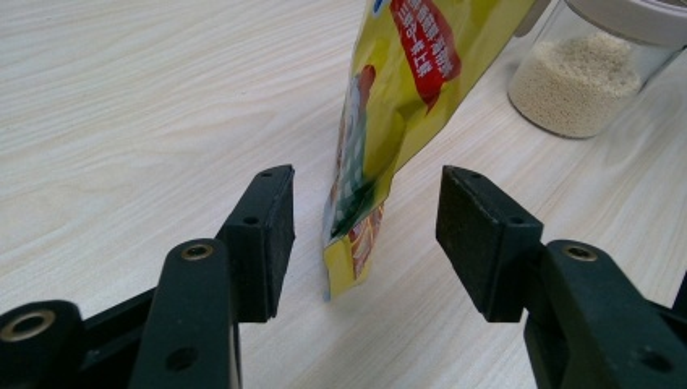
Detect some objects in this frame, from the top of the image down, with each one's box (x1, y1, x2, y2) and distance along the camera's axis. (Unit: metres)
clear jar: [509, 0, 687, 138]; 0.220 m
yellow snack bag: [324, 0, 536, 297]; 0.078 m

